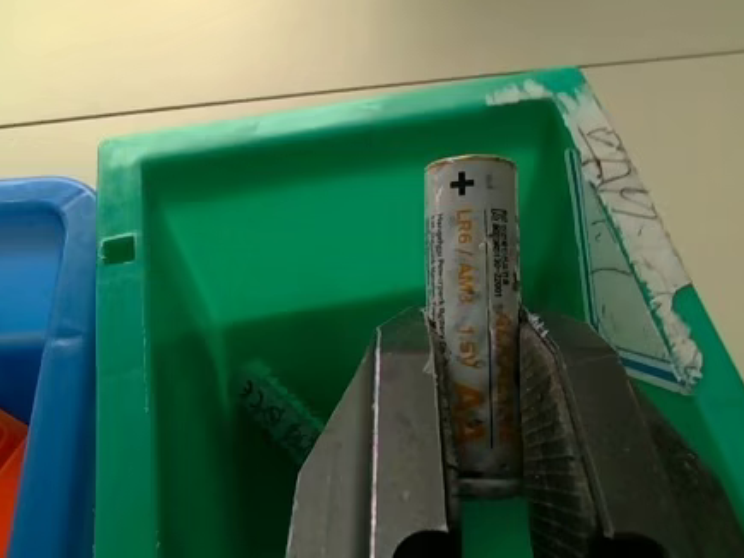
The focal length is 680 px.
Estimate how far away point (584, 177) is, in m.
0.150
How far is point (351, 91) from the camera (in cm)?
27.5
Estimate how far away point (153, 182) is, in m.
0.154
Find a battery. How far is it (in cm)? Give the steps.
Location: (474, 271)
Opposite edges: (470, 156), (478, 495)
Apparent span = sqrt((478 - 470)^2 + (495 - 156)^2) = 339 px
True span ≈ 4.6 cm
Depth = focal length * true span / apparent span = 680 * 4.6 / 339 = 9.2 cm
